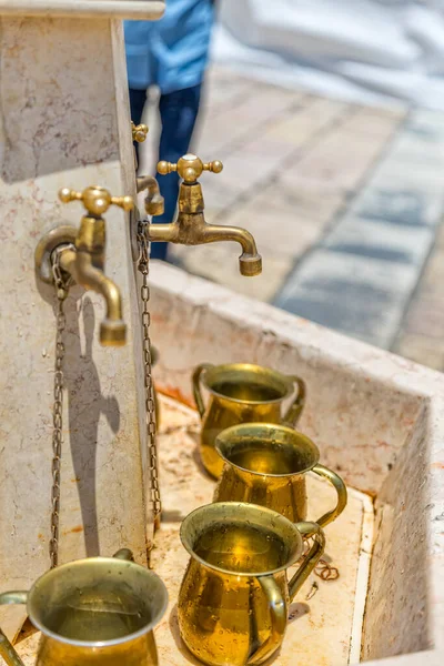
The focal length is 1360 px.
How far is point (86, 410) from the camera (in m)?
1.343
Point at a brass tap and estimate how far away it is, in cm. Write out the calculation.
Location: (96, 256)
Edges: (86, 189), (109, 345)
Span in the image = sqrt((109 - 86)^2 + (345 - 189)^2) = 158 px
Real span ≈ 14.0 cm
Depth = focal length * real span / span in the image = 1360 * 14.0 / 158 = 120.5 cm
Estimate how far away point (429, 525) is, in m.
1.325
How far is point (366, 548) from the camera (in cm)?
156.0
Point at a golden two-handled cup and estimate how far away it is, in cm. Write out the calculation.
Location: (241, 581)
Edges: (215, 665), (262, 507)
Span in the image = sqrt((262 - 215)^2 + (665 - 507)^2) = 165 px
Real span ≈ 15.7 cm
Depth = focal length * real span / span in the image = 1360 * 15.7 / 165 = 129.4 cm
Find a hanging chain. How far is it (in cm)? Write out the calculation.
Location: (58, 407)
Edges: (53, 567), (60, 248)
Span in the image = sqrt((60 - 53)^2 + (567 - 248)^2) = 319 px
Real span ≈ 31.0 cm
Depth = focal length * real span / span in the image = 1360 * 31.0 / 319 = 132.2 cm
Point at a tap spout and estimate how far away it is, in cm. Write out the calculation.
Location: (209, 234)
Edges: (150, 224), (260, 255)
Span in the image = sqrt((260 - 150)^2 + (255 - 224)^2) = 114 px
Real span ≈ 11.7 cm
Depth = focal length * real span / span in the image = 1360 * 11.7 / 114 = 139.6 cm
